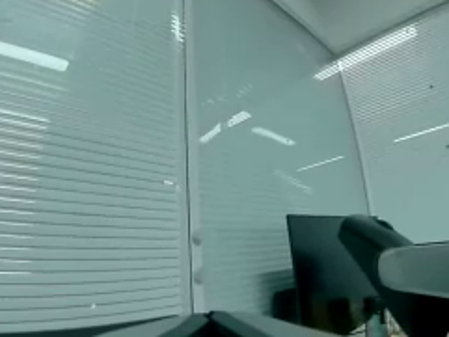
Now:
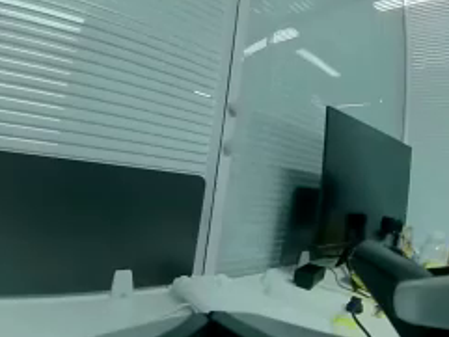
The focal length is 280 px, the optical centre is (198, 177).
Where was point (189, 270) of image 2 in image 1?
out of view
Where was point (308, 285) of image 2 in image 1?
out of view
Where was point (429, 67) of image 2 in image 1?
[376, 129]
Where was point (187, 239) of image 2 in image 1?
out of view
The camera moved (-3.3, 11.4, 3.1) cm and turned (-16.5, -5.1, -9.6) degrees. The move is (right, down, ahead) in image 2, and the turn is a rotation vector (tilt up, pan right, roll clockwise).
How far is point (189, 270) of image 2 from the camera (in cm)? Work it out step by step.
In image 1: out of view, so can't triangulate
Estimated depth ≈ 58.6 cm
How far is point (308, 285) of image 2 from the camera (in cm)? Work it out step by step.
In image 1: out of view, so can't triangulate
Estimated depth ≈ 57.7 cm
